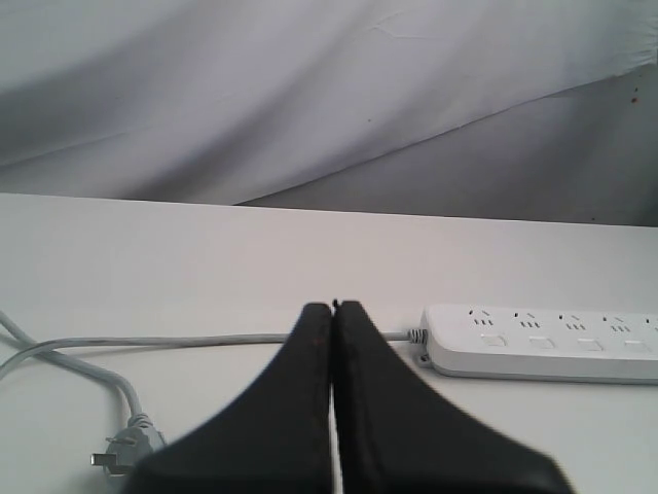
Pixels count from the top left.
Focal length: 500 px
Prompt: I'd like the distance from the camera to the spot at <266, 434>.
A) 6.3 centimeters
B) 3.3 centimeters
Response: A

Prompt: distance from camera to the spot at <26, 124>?
A) 22.5 centimeters
B) 77.1 centimeters
C) 41.7 centimeters
D) 12.2 centimeters
Response: B

Prompt: The spot at <561, 314> or the spot at <184, 153>, which one's closer?
A) the spot at <184, 153>
B) the spot at <561, 314>
Response: B

